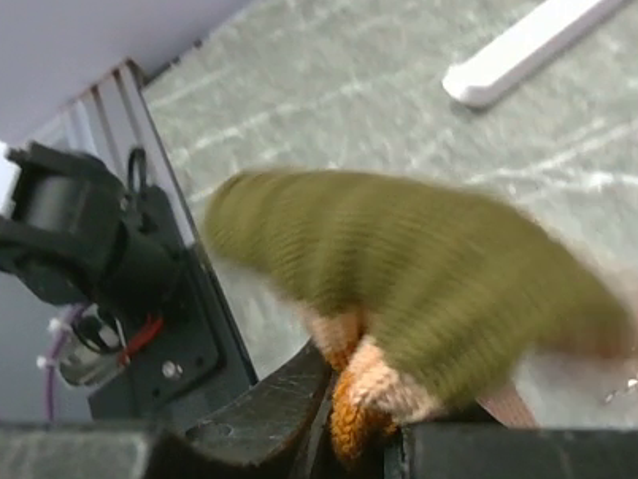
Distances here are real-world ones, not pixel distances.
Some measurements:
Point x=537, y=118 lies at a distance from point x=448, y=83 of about 6.9 cm.
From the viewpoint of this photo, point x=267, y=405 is 8.7 cm away.
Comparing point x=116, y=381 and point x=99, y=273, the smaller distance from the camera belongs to point x=99, y=273.
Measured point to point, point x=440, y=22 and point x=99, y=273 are 32.6 cm apart.
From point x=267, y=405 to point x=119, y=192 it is 37.7 cm.
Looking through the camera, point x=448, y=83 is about 44.5 cm away.
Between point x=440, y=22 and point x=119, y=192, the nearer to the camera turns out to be point x=119, y=192.
